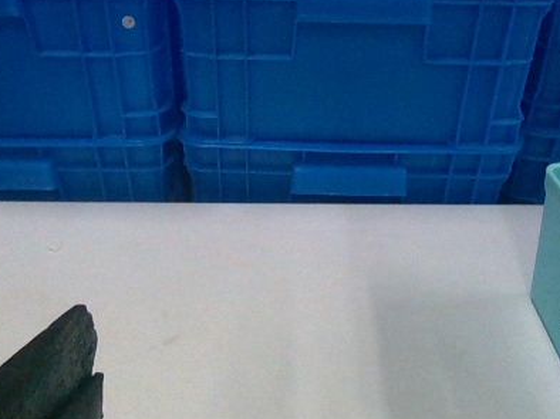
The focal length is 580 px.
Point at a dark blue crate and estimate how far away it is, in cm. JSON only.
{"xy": [398, 41], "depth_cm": 47.4}
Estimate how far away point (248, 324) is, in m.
0.399
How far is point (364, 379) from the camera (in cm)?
35.4
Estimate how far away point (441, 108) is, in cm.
50.6
